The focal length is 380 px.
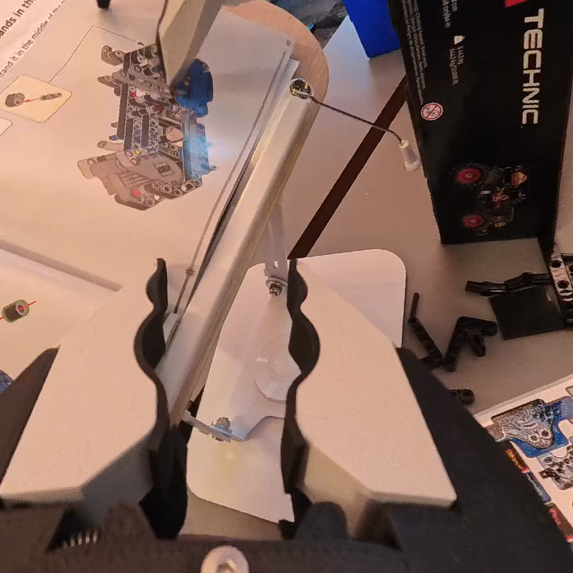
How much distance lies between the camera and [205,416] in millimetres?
326

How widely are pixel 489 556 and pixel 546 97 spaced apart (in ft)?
0.751

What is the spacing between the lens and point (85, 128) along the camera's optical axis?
164mm

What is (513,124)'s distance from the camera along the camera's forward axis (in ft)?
0.768

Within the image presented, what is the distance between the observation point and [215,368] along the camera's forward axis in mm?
351

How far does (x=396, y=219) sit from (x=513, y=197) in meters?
0.101

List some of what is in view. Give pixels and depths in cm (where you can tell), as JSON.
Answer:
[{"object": "white stand", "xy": [345, 284]}, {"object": "open instruction booklet", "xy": [48, 165], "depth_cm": 15.2}, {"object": "black set box", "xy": [489, 86], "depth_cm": 21.9}]

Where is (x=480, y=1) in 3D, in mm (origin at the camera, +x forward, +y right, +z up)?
(189, 80, 122)

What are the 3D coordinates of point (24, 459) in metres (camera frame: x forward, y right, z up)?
(0.059, -0.046, -0.030)

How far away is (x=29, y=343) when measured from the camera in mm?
117

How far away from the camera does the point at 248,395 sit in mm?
319

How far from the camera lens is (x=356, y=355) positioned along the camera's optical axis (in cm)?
9.3

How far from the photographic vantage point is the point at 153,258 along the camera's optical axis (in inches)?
5.87
